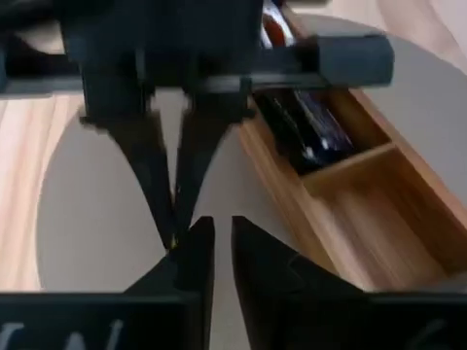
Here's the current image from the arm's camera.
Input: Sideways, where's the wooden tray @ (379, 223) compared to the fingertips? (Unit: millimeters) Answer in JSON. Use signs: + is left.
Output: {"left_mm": -113}
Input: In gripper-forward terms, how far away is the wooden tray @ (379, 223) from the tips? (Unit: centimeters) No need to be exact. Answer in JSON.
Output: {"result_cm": 9}
